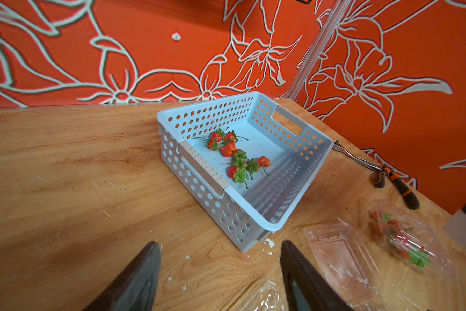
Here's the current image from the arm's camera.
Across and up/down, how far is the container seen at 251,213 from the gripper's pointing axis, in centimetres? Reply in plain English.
Go 3.1 cm right and 4.3 cm down.

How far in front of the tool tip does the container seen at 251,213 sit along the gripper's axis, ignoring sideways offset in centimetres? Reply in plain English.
6.7 cm in the pointing direction.

